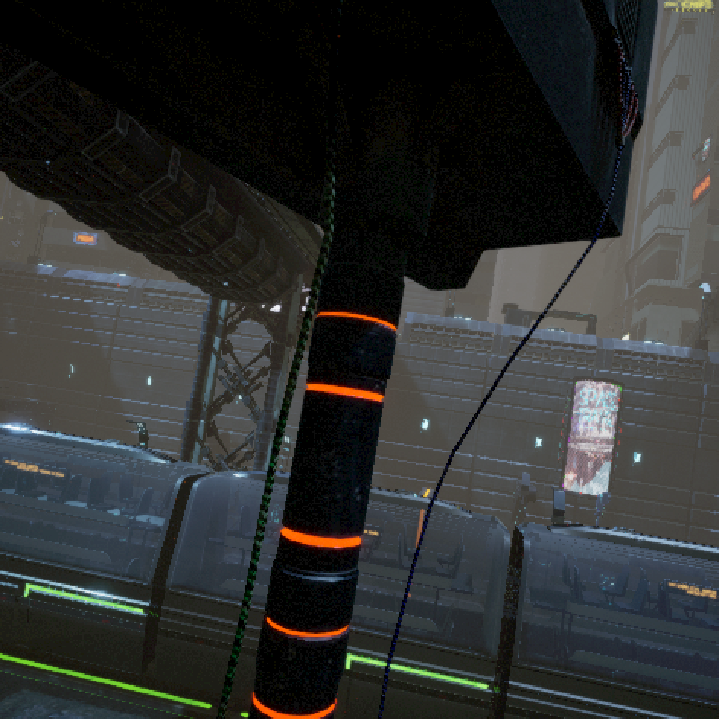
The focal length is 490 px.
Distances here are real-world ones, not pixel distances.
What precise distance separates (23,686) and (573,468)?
25.2 m

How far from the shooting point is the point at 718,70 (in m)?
45.4

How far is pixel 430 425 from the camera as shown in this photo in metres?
28.6

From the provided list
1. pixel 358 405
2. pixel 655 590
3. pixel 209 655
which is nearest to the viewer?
pixel 358 405

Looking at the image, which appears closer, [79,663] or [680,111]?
[79,663]

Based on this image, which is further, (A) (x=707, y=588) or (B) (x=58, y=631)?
(B) (x=58, y=631)

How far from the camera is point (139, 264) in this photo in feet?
153

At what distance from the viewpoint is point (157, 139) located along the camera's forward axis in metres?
9.23

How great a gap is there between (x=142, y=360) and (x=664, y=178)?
163 feet

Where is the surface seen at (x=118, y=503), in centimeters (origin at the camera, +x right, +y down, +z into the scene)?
(-1384, 850, 2905)

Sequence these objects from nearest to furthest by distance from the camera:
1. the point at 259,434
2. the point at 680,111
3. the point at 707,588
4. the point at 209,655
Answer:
the point at 707,588 → the point at 209,655 → the point at 259,434 → the point at 680,111

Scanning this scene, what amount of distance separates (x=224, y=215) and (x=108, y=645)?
10703mm

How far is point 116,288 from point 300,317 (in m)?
21.3

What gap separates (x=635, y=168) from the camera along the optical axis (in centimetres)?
5668

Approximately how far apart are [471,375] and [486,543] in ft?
32.0

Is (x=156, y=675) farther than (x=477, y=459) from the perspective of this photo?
No

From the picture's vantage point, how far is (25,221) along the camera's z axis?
1962 inches

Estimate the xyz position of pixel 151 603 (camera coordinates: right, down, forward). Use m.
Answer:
(-5.02, 6.03, 12.00)

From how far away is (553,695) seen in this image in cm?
982

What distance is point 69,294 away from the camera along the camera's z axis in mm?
34908

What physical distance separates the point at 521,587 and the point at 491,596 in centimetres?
155

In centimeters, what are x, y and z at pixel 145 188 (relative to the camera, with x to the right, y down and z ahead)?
(-370, -295, 913)

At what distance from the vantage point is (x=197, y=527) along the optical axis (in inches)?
504
